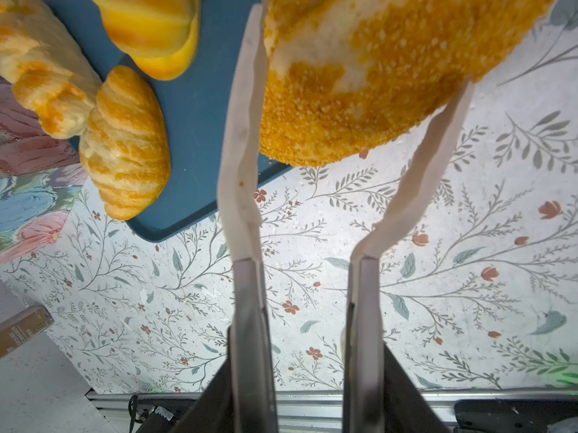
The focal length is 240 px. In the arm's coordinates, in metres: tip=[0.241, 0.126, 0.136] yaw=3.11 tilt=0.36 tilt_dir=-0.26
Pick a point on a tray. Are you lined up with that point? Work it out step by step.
Tray: at (193, 96)
Spot straight below the gripper: (361, 219)
Error right in the picture ≈ -0.145 m
Error up in the picture ≈ 0.088 m
Picture right, in the arm's axes = (cos(yaw), sin(yaw)) = (cos(3.11), sin(3.11)) = (-1.000, 0.032)
Picture up, in the arm's axes = (-sin(yaw), cos(yaw)) = (-0.032, -1.000)
Move = error right × picture right + error up × picture up = -0.145 × (-1.000, 0.032) + 0.088 × (-0.032, -1.000) = (0.142, -0.093) m
Target = tip + move = (0.241, 0.126) + (0.142, -0.093) = (0.383, 0.033) m
Distance to move = √(0.142² + (-0.093)²) = 0.170 m
Lined up (within 0.02 m)? 0.170 ≥ 0.02, so no
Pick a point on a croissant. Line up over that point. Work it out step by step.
Croissant: at (123, 143)
Spot straight below the gripper: (361, 219)
Error right in the picture ≈ -0.188 m
Error up in the picture ≈ 0.055 m
Picture right, in the arm's axes = (cos(yaw), sin(yaw)) = (cos(3.11), sin(3.11)) = (-1.000, 0.032)
Picture up, in the arm's axes = (-sin(yaw), cos(yaw)) = (-0.032, -1.000)
Move = error right × picture right + error up × picture up = -0.188 × (-1.000, 0.032) + 0.055 × (-0.032, -1.000) = (0.186, -0.061) m
Target = tip + move = (0.241, 0.126) + (0.186, -0.061) = (0.427, 0.065) m
Distance to move = √(0.186² + (-0.061)²) = 0.196 m
Lined up before moving (within 0.02 m)? 0.196 ≥ 0.02, so no
